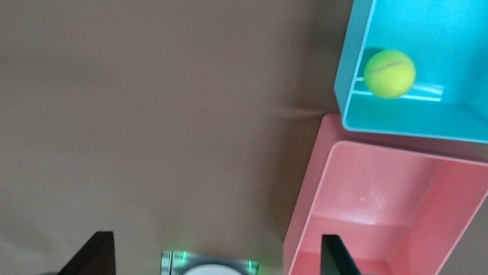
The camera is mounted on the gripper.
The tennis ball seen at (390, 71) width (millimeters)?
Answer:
Approximately 64 millimeters.
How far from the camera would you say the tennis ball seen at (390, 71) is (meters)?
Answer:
I'd estimate 0.448 meters.
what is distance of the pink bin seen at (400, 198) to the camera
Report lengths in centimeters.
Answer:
That's 57.9 centimeters.
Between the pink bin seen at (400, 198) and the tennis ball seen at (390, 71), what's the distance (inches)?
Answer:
approx 9.6 inches
